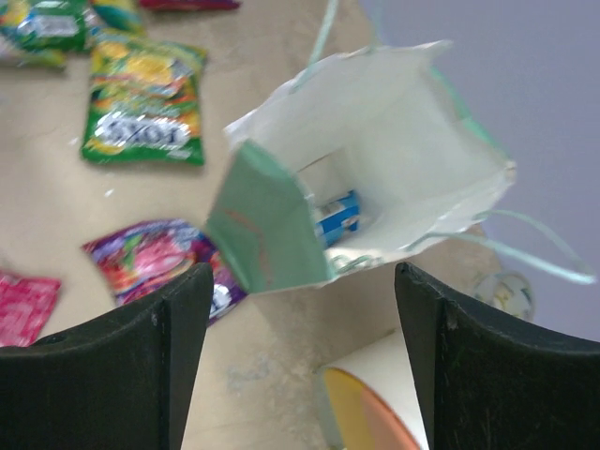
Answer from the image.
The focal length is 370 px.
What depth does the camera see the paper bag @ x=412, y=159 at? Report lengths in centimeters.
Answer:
39.7
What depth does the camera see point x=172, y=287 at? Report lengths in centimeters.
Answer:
11.5
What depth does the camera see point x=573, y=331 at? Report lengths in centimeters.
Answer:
59.0
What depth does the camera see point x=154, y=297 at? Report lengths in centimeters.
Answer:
10.5
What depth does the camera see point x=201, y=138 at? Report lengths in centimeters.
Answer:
46.3
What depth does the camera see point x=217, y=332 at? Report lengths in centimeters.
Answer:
44.9
